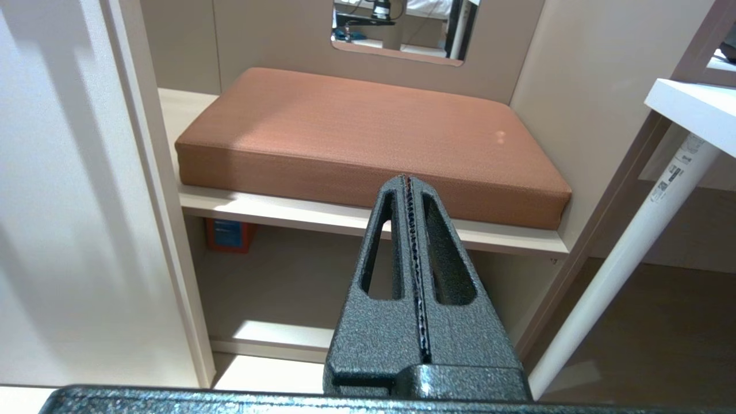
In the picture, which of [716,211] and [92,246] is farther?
[716,211]

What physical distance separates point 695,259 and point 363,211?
54.44 inches

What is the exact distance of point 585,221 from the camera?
0.608 meters

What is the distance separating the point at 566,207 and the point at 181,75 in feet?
3.201

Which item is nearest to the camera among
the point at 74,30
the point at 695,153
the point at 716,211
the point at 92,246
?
the point at 74,30

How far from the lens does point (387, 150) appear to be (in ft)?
2.161

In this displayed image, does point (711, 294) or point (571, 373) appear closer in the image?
point (571, 373)

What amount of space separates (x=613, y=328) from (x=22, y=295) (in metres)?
1.363

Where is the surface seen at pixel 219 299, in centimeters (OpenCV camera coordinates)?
(-36.4, 22.2, 89.0)

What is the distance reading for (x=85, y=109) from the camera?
0.419m

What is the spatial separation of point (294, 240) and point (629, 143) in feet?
2.723

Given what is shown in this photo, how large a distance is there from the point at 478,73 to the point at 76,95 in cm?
85.2

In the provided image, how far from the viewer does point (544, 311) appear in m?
0.723

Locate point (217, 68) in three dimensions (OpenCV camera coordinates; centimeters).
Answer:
(-40.3, -36.6, 97.0)

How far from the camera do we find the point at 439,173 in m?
0.628

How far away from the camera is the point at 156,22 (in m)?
0.904

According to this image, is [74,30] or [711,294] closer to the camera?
[74,30]

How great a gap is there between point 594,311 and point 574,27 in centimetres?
53.4

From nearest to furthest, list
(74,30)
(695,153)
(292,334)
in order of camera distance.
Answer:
(74,30) → (695,153) → (292,334)

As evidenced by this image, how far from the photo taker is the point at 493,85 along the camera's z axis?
38.53 inches

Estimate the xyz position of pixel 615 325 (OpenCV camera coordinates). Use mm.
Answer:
(714, 345, 1076)

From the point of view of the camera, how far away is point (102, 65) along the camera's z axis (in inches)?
15.42

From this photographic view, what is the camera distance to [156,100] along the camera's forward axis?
1.503ft
